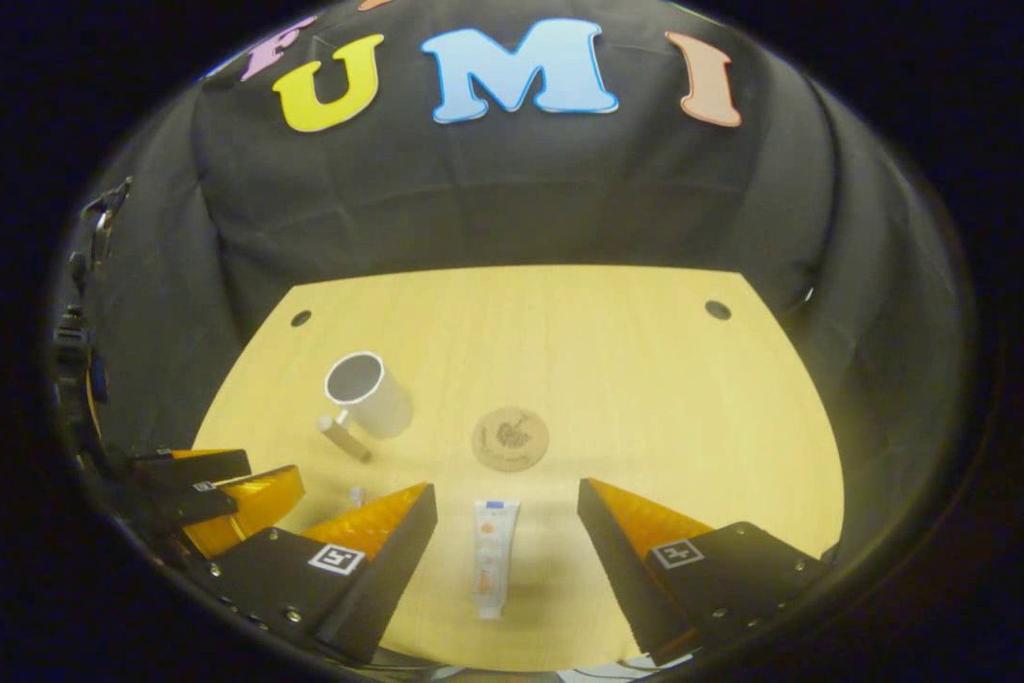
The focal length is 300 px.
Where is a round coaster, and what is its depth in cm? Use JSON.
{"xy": [511, 430], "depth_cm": 36.7}
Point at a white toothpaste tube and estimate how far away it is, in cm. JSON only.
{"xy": [494, 510], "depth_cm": 29.5}
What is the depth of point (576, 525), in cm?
27.2
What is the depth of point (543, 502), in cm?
29.8
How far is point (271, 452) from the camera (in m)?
0.356
